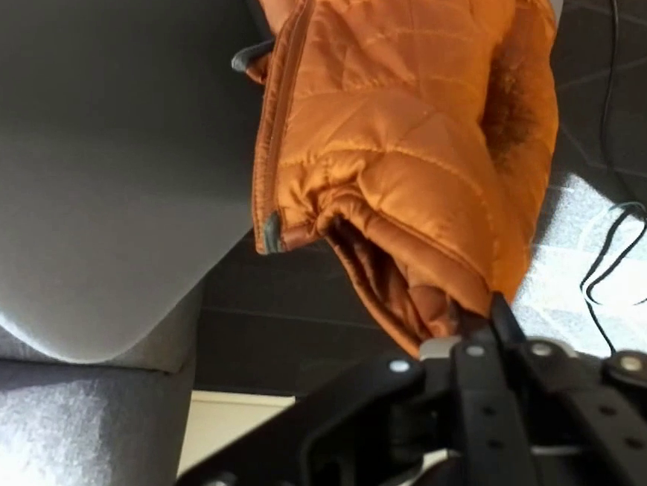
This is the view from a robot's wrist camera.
Find the depth of the jersey at (401,126).
1: 0.164 metres 2: 0.279 metres
1: 0.164 metres
Report the depth value at the backrest at (51,231).
1: 0.373 metres 2: 0.251 metres 3: 0.825 metres 4: 0.555 metres
4: 0.555 metres
Can you estimate how far the backrest at (51,231) is from the jersey at (401,126)?
1: 1.458 metres 2: 0.839 metres 3: 2.533 metres 4: 0.483 metres
4: 0.483 metres
Range to the spot at pixel (206,332)?
1: 3.354 metres 2: 1.180 metres 3: 1.672 metres 4: 2.368 metres
3: 1.672 metres
In this picture, how far from the camera is the spot at pixel (544,358)?
1: 0.119 metres 2: 0.189 metres
1: 0.119 metres
How much farther from the viewer is the spot at pixel (164,367) than the spot at pixel (172,229)?
1: 0.398 metres 2: 0.203 metres
2: 0.203 metres
Tell me how far it is between the spot at pixel (172,229) and the spot at pixel (206,332).
1: 0.578 metres 2: 1.892 metres 3: 1.046 metres
3: 1.046 metres
Report the depth value at the spot at pixel (129,176).
1: 0.137 metres 2: 0.064 metres 3: 0.623 metres 4: 0.292 metres
3: 0.623 metres
